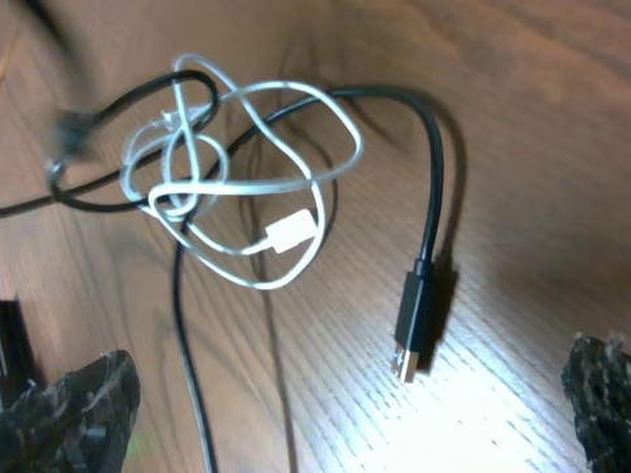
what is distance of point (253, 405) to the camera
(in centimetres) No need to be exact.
22 centimetres, roughly.

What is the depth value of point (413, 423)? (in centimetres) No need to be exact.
Depth: 16 centimetres.

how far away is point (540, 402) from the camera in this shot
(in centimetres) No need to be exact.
Maybe 13 centimetres.

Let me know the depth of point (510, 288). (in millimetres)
Somewhere near 143 millimetres.

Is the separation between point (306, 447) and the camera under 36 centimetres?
Yes

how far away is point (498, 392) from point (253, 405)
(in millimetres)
Estimated: 124 millimetres.

